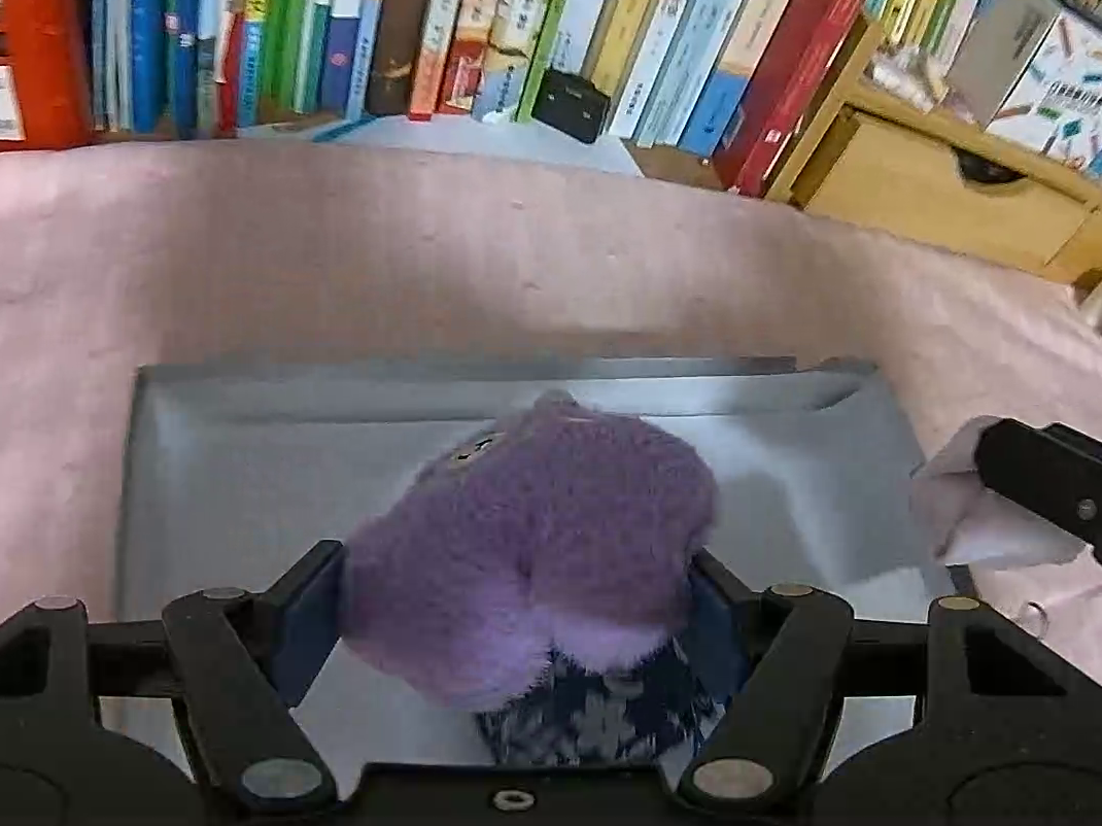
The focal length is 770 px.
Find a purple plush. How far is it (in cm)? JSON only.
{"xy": [559, 531], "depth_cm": 13.3}
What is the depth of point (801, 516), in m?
0.294
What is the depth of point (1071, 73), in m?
0.348
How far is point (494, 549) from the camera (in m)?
0.132
